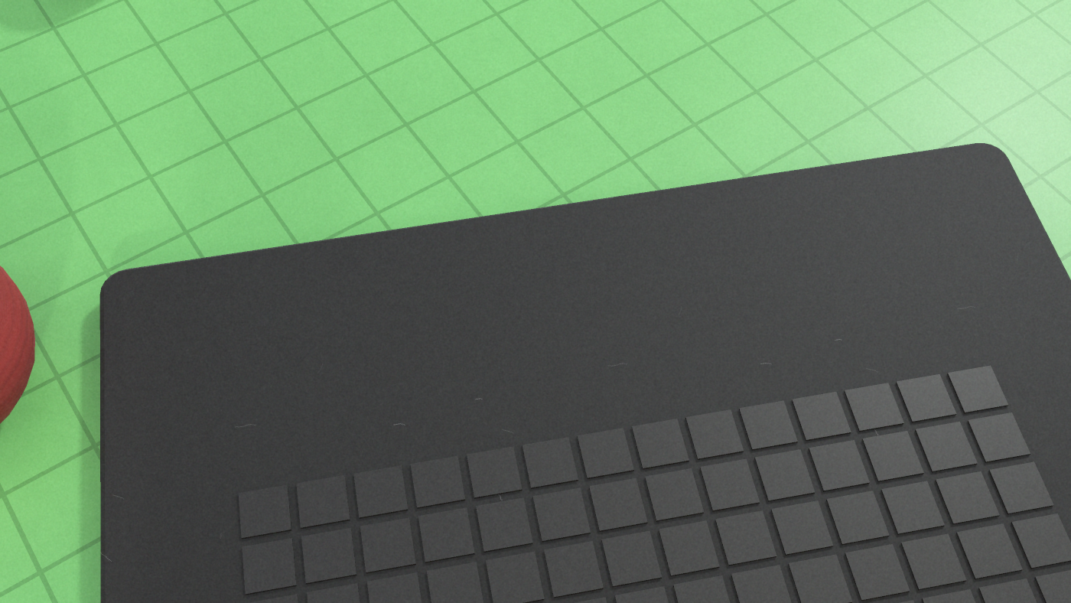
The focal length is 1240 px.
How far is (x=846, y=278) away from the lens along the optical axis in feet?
1.504

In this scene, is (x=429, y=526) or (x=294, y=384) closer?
(x=429, y=526)

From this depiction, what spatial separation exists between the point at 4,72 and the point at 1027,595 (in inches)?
17.56

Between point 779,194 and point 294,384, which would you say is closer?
point 294,384

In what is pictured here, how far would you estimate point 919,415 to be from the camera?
426mm

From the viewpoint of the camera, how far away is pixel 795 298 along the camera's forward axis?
17.85 inches

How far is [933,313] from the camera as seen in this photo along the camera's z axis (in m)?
0.450

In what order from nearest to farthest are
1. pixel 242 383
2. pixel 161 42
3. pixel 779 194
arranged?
pixel 242 383, pixel 779 194, pixel 161 42

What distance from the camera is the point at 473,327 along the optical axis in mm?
445

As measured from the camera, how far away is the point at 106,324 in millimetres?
445

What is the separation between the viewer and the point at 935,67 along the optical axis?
1.749 feet

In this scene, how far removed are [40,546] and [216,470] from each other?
0.206ft

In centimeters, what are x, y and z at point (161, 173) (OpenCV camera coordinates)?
(-15.0, -5.1, 49.8)

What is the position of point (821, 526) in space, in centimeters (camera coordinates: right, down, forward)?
(9.3, 7.3, 40.4)

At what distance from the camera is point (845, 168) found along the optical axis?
48.7 centimetres

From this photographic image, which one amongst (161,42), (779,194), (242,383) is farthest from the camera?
(161,42)

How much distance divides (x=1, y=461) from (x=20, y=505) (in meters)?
0.019

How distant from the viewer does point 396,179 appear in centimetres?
49.7

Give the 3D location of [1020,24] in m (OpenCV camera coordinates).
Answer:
(0.214, -0.122, 0.548)

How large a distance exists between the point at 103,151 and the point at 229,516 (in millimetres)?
180

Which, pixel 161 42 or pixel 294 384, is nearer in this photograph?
pixel 294 384

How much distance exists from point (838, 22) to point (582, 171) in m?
0.143

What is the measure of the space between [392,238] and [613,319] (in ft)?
0.292
